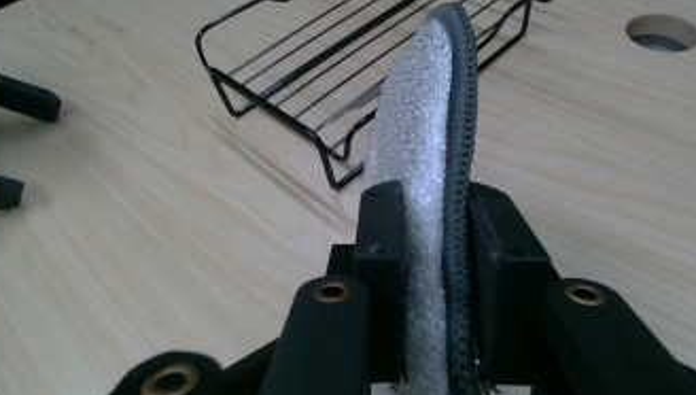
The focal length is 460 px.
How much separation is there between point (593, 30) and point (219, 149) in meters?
0.283

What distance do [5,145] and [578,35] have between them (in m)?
0.428

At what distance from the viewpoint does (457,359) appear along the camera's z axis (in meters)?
0.079

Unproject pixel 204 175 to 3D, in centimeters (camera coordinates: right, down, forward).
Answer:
(-8.9, -1.4, 29.8)

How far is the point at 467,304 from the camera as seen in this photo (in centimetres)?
8.4

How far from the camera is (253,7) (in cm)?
42.2

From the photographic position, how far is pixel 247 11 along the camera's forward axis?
42.0 centimetres

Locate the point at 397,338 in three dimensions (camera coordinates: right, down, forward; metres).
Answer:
(0.009, 0.024, 0.079)

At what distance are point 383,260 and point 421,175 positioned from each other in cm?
3.5

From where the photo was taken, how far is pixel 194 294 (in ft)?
0.807

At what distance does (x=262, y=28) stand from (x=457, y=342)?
0.371 meters

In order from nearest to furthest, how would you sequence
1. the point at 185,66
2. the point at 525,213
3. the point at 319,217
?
1. the point at 525,213
2. the point at 319,217
3. the point at 185,66

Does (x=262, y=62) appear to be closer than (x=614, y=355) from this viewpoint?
No

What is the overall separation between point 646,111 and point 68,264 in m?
0.353

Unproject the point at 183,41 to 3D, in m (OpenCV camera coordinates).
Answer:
(-0.140, -0.134, 0.402)

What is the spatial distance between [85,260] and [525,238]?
26.6cm

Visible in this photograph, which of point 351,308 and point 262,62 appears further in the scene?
point 262,62

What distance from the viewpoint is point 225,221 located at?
0.272 metres

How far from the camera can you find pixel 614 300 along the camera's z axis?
0.064 metres

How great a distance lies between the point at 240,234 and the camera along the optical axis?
0.867 ft

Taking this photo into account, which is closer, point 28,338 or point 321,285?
point 321,285

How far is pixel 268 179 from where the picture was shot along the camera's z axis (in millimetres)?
287

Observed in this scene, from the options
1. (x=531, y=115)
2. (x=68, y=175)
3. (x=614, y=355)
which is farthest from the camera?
(x=68, y=175)
